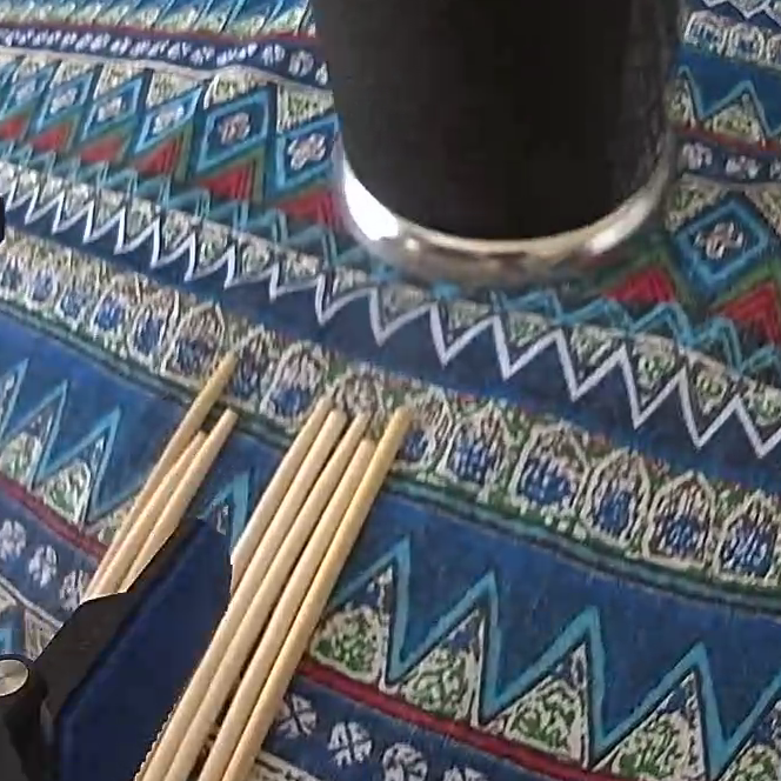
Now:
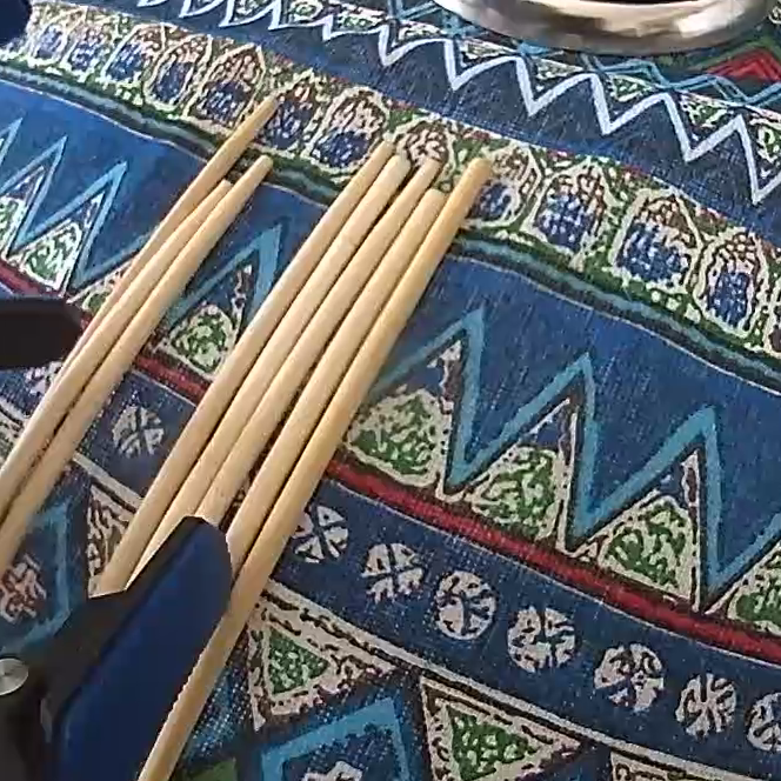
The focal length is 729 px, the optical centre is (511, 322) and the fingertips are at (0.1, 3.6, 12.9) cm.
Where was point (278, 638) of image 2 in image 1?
out of view
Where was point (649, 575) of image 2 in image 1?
[546, 741]
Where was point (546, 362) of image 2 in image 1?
[460, 580]
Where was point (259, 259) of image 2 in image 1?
[233, 501]
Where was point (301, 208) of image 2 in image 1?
[263, 456]
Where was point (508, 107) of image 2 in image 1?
[425, 358]
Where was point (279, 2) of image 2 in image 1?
[233, 253]
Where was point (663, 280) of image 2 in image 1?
[555, 504]
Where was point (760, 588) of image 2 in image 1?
[638, 748]
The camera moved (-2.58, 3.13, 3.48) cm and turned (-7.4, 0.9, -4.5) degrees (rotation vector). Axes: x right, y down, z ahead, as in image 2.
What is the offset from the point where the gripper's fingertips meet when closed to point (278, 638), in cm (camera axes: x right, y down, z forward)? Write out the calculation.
In image 1: out of view, so can't triangulate
Estimated depth ≈ 11.4 cm
Right of the camera ≈ -4.1 cm
Down from the camera ≈ 5.5 cm
From the fingertips = (right, down, depth) - fingertips = (-4.1, 5.5, 11.4) - (0.1, 3.6, 12.9) = (-4.2, 1.9, -1.5) cm
Between the fingers? maybe
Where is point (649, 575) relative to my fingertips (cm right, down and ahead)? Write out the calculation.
In image 1: (546, 741)
Lens distortion: large, but it mostly cancels out here
Corrected for the turn = (546, 741) rotated by (7.4, -0.9, 4.5) degrees = (505, 625)
Disparity in x = 505 - 649 = -144 px
Pixels from centre = 505 - 511 = -6 px
Depth = (focal length * move right - pixels from centre * move ahead) / disparity = (729 * (-2.58) - (-6) * 3.48) / (-144) = (-1880.82 - (-20.88)) / (-144) = -1859.94 / (-144) = 12.9 cm
Right of the camera ≈ 2.6 cm
Down from the camera ≈ 4.7 cm
From the fingertips = (right, down, depth) - fingertips = (2.6, 4.7, 12.9) - (0.1, 3.6, 12.9) = (2.5, 1.1, 0.0) cm
Between the fingers? maybe
